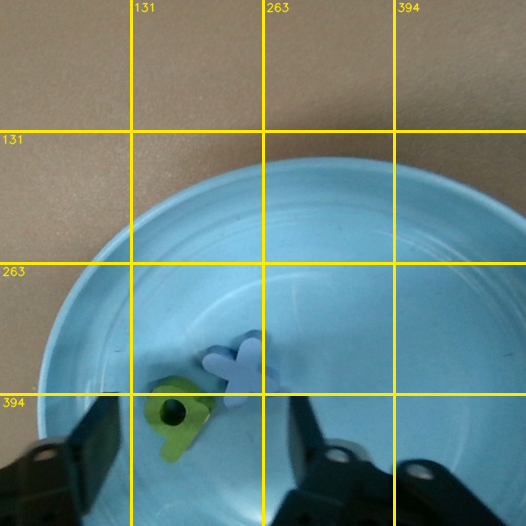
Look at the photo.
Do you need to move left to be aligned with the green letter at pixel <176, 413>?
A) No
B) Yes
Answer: B)
